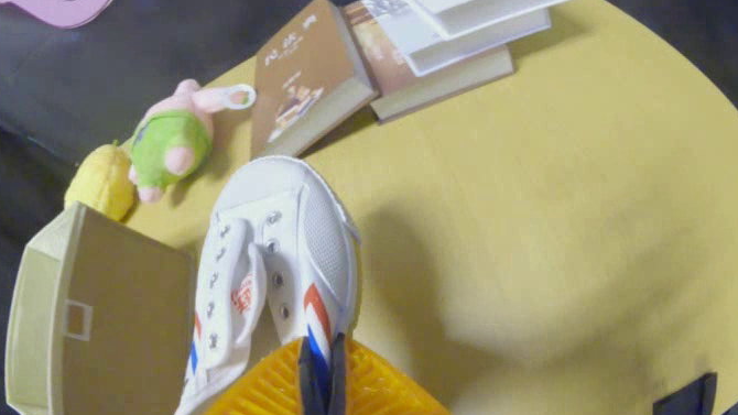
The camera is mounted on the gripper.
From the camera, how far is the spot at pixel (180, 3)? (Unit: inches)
Its depth is about 22.1 in.
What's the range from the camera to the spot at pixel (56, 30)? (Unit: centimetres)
Close to 48.3 cm.
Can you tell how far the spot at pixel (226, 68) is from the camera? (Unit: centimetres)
73.9 cm.
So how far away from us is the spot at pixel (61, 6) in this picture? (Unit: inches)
Its depth is about 17.3 in.
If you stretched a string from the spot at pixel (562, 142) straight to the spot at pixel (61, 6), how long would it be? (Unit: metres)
Around 0.955 m.
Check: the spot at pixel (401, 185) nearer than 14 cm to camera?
Nope
